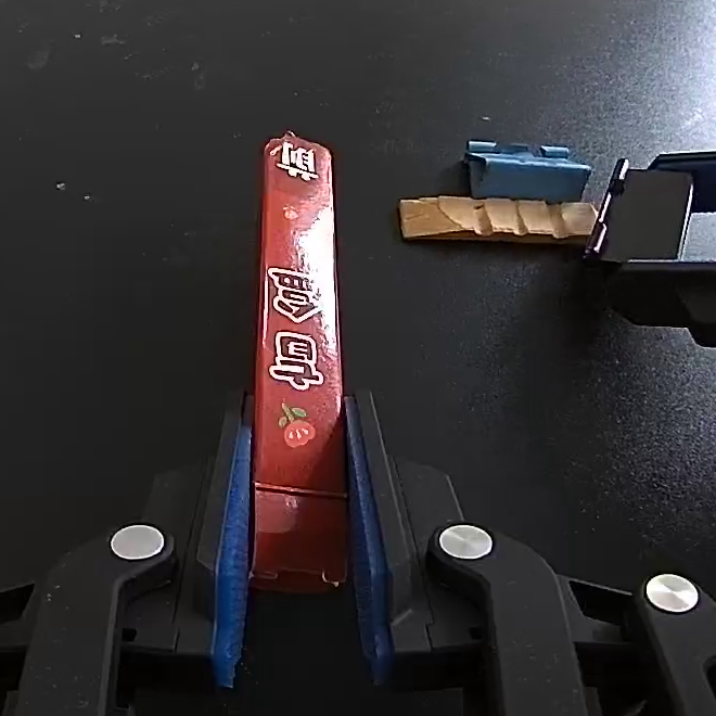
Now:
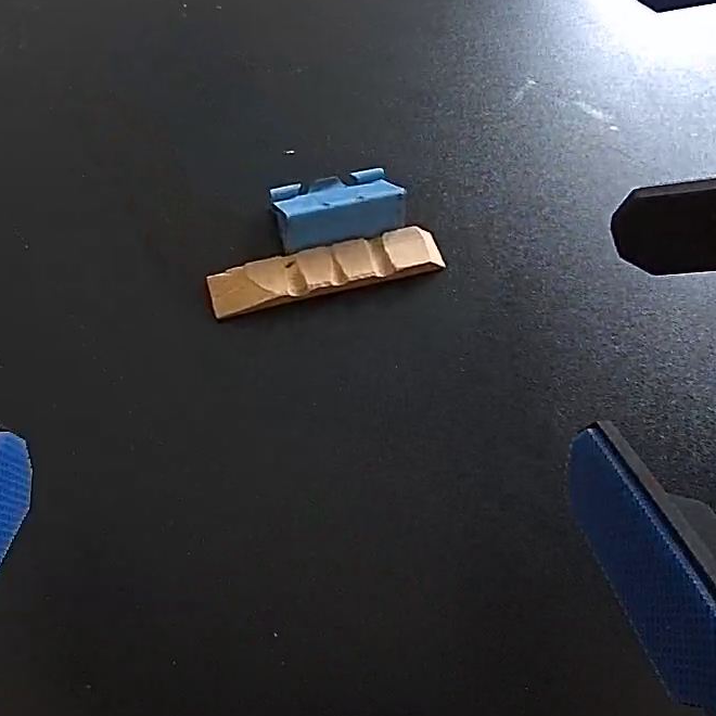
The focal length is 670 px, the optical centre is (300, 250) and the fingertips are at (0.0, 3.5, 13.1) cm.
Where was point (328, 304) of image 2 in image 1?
[505, 250]
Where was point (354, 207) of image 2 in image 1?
[546, 170]
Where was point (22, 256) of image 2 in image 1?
[224, 146]
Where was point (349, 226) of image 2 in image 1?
[537, 186]
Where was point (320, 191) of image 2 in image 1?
[513, 153]
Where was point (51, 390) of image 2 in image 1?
[235, 264]
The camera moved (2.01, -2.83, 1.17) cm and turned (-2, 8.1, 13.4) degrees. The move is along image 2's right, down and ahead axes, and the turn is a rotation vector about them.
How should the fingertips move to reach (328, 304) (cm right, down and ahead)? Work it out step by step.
Same point in image 1: (505, 250)
Lens distortion: small
Corrected for the turn = (505, 250) rotated by (2, -8.1, -13.4) degrees = (398, 192)
Disparity in y = 192 − 304 = -112 px
Pixels from centre = 192 − 250 = -58 px
Depth = (focal length × move down − pixels from centre × move ahead) / disparity = (670 × (-2.83) − (-58) × 1.17) / (-112) = (-1896.1 − (-67.86)) / (-112) = -1828.24 / (-112) = 16.3 cm
Right of the camera = (x − centre x) × depth / focal length = (328 − 300) × 16.3 / 670 = 0.7 cm
Down from the camera = (y − centre y) × depth / focal length = (304 − 250) × 16.3 / 670 = 1.3 cm
From the fingertips = (right, down, depth) − fingertips = (0.7, 1.3, 16.3) − (0.0, 3.5, 13.1) = (0.7, -2.2, 3.2) cm
Between the fingers? no
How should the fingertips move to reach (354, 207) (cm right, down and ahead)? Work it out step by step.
Same point in image 1: (546, 170)
Lens distortion: small
Corrected for the turn = (546, 170) rotated by (2, -8.1, -13.4) degrees = (418, 107)
Disparity in y = 107 − 207 = -100 px
Pixels from centre = 107 − 250 = -143 px
Depth = (focal length × move down − pixels from centre × move ahead) / disparity = (670 × (-2.83) − (-143) × 1.17) / (-100) = (-1896.1 − (-167.31)) / (-100) = -1728.79 / (-100) = 17.3 cm
Right of the camera = (x − centre x) × depth / focal length = (354 − 300) × 17.3 / 670 = 1.4 cm
Down from the camera = (y − centre y) × depth / focal length = (207 − 250) × 17.3 / 670 = -1.1 cm
From the fingertips = (right, down, depth) − fingertips = (1.4, -1.1, 17.3) − (0.0, 3.5, 13.1) = (1.4, -4.6, 4.2) cm
Between the fingers? no
